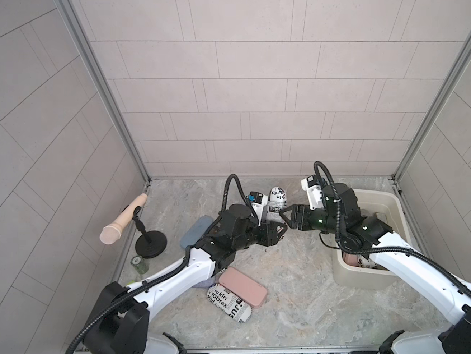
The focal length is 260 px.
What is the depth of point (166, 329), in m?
0.809
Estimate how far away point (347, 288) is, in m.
0.893
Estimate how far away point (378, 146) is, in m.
1.146
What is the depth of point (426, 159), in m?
1.061
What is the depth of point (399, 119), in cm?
104.2
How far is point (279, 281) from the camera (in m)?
0.909
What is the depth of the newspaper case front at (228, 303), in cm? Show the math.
Actual span ≈ 15.8 cm
Endpoints: (208, 289), (249, 317)
Apparent span = √((249 - 208)² + (317 - 289)²) = 50 px
Distance from the camera = focal length · actual span / apparent span = 260 · 15.8 / 50 = 82.2 cm
